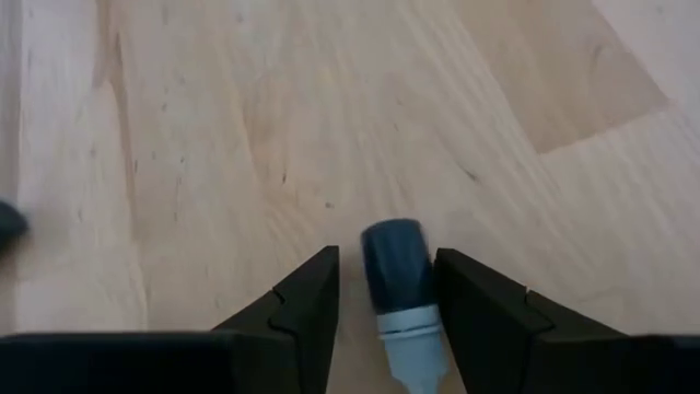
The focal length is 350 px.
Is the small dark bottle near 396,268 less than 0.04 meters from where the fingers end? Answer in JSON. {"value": true}
